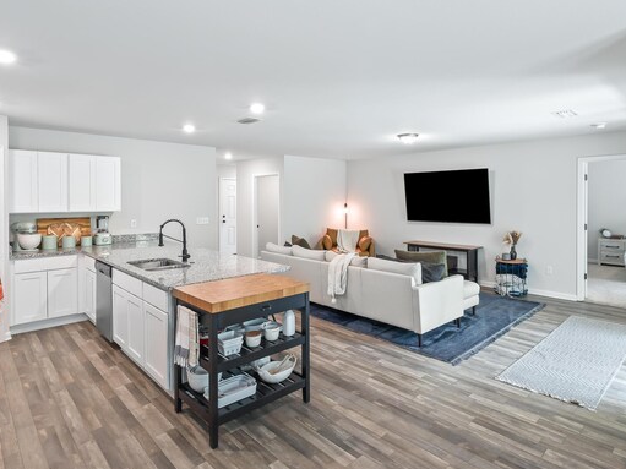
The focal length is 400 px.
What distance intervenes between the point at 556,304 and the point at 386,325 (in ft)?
8.99

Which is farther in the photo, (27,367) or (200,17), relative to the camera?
(27,367)

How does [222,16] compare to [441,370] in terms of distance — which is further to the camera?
[441,370]

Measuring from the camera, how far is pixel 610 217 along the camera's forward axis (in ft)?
29.2

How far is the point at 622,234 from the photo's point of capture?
873cm

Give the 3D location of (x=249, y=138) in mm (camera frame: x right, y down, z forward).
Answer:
(-906, -1352, 5728)

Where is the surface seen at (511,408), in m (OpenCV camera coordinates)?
(1.40, 1.23, 2.87)

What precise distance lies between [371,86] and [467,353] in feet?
8.51

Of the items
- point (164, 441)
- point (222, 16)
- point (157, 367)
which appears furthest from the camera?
point (157, 367)

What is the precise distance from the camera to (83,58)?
2561mm

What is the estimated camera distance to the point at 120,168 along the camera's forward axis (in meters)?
5.36

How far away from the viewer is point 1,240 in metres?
4.02

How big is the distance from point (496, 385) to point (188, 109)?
367cm

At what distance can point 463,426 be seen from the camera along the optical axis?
2.63 metres

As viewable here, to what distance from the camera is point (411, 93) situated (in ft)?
11.3

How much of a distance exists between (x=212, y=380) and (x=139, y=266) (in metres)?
1.80

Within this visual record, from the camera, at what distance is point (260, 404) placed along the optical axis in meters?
2.64

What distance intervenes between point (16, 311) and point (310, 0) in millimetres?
4310

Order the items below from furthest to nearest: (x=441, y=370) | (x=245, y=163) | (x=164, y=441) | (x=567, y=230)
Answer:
(x=245, y=163), (x=567, y=230), (x=441, y=370), (x=164, y=441)

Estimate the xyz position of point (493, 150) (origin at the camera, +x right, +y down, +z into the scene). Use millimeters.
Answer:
(2902, -1361, 6614)

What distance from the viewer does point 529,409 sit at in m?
2.86

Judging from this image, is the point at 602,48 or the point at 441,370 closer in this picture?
the point at 602,48

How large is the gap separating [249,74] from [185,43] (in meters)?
0.63
